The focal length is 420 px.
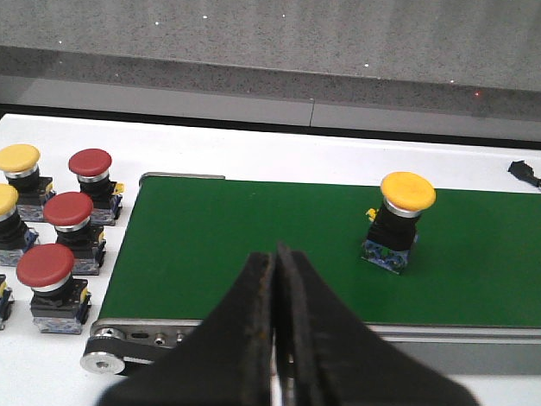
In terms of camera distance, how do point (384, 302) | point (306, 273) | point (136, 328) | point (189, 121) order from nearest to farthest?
point (306, 273)
point (136, 328)
point (384, 302)
point (189, 121)

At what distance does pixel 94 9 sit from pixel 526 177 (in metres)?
0.64

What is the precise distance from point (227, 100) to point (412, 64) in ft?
0.84

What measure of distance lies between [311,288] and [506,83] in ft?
1.88

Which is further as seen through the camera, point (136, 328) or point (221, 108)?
point (221, 108)

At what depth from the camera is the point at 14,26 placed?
0.55m

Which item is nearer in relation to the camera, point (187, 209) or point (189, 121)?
point (187, 209)

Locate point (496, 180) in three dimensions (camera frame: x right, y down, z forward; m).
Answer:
(0.295, -0.029, 0.553)

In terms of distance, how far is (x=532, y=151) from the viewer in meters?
0.61

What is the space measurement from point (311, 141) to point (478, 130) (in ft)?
0.78

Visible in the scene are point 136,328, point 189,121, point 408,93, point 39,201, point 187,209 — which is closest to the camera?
point 136,328

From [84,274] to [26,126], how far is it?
266 millimetres

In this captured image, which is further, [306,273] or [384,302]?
[384,302]

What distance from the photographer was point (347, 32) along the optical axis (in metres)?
0.63

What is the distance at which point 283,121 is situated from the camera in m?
0.59

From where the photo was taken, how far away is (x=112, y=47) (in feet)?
1.72

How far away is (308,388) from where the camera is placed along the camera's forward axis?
6.6 centimetres

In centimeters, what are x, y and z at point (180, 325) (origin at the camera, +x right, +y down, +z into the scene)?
(-6.1, 8.2, 29.3)

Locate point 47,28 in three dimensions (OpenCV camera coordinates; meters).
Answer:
(-0.289, -0.226, 0.547)

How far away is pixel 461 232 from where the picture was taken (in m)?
0.38

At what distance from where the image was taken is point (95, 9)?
0.61 m

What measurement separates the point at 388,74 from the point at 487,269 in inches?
11.41

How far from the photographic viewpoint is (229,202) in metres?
0.39
